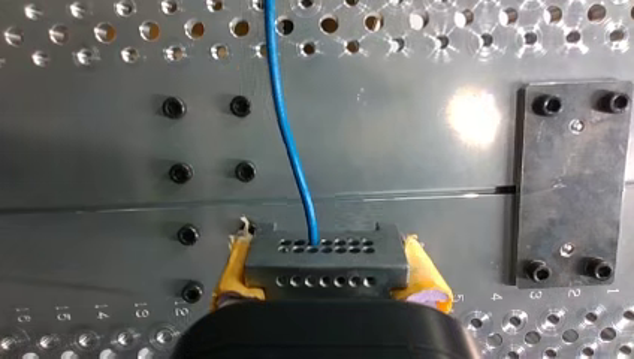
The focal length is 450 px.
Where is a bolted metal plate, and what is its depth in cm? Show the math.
Location: (574, 133)
Edge pixels: (571, 284), (576, 82)
Size in the image = sqrt((576 - 571)^2 + (284 - 82)^2) = 202 px
Real size ≈ 9.8 cm
Distance = focal length * real size / size in the image = 450 * 9.8 / 202 = 21.8 cm
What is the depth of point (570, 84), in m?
0.205
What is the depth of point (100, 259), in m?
0.223
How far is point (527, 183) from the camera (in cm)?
21.5
